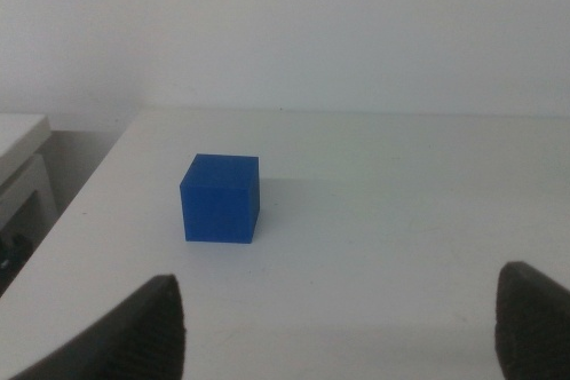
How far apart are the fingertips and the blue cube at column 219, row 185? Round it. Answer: The blue cube at column 219, row 185 is 28 cm away.
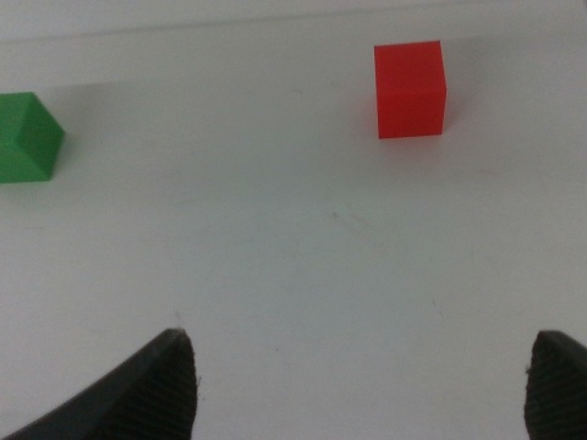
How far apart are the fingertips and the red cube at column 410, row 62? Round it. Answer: The red cube at column 410, row 62 is 33 cm away.
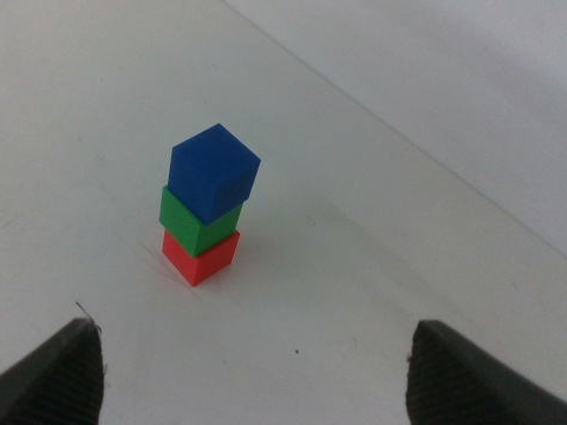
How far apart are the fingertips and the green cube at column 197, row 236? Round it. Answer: The green cube at column 197, row 236 is 33 cm away.
